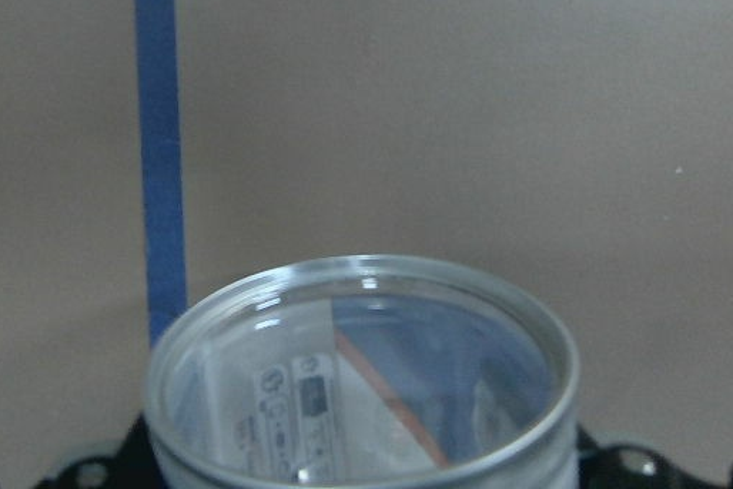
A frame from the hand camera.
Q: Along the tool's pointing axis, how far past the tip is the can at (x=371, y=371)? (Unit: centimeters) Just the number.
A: 1.6
